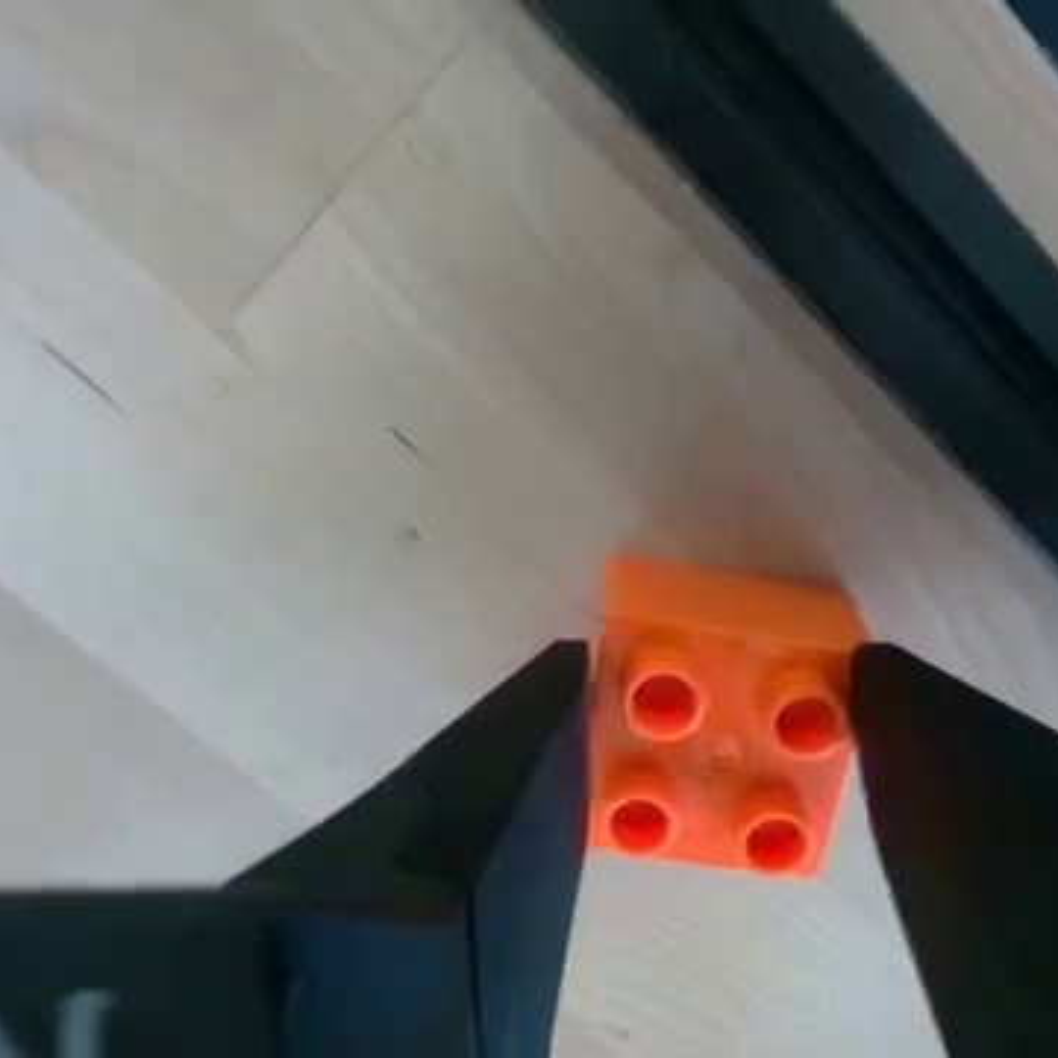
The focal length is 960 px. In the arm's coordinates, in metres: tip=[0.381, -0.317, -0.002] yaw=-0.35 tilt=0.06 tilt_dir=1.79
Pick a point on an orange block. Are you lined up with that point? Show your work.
Orange block: pixel (721, 759)
Spot straight below the gripper: (740, 687)
Gap right in the image ≈ -0.002 m
Gap up in the image ≈ -0.007 m
Image right, in the arm's axes = (cos(yaw), sin(yaw)) = (cos(-0.35), sin(-0.35)) = (0.939, -0.343)
Image up, in the arm's axes = (-sin(yaw), cos(yaw)) = (0.343, 0.939)
Move = gap right × image right + gap up × image up = -0.002 × (0.939, -0.343) + (-0.007) × (0.343, 0.939) = (-0.004, -0.006) m
New position = tip + move = (0.381, -0.317) + (-0.004, -0.006) = (0.377, -0.323) m
Length of the move = √((-0.004)² + (-0.006)²) = 0.007 m
Lined up (within 0.02 m)? 0.007 < 0.02, so yes
